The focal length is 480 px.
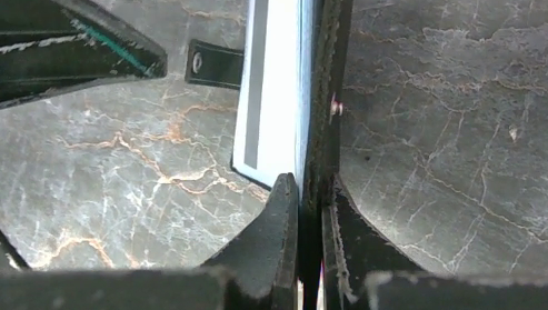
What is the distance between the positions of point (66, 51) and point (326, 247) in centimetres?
15.2

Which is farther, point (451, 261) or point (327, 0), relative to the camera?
point (451, 261)

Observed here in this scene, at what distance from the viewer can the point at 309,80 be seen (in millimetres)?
111

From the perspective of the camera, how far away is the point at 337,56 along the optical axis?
0.11m

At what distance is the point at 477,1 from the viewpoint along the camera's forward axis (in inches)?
7.80

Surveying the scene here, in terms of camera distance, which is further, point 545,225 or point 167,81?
point 167,81

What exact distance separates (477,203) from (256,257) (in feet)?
0.45

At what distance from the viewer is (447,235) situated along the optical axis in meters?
0.20

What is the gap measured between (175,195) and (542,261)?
7.39 inches

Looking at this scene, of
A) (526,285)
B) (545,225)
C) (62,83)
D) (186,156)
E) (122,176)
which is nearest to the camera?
(526,285)

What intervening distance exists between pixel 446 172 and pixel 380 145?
0.105ft

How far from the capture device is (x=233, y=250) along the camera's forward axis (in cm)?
9.0

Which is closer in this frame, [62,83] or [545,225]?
[545,225]

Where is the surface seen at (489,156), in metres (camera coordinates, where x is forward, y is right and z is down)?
(0.190, 0.089, 0.001)

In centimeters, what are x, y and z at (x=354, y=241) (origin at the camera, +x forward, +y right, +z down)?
(9.2, 1.6, 1.7)

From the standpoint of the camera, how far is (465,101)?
0.20m

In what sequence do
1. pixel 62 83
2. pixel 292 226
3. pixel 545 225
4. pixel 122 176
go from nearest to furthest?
pixel 292 226 < pixel 545 225 < pixel 62 83 < pixel 122 176

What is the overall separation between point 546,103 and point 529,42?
26 millimetres

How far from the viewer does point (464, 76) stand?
0.651 feet

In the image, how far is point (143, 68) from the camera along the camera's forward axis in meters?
0.21

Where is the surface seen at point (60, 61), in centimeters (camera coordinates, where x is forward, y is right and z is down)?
(19.9, -8.5, -3.8)

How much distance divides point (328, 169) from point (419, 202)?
0.10 meters

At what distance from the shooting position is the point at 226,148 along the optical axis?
0.26 meters
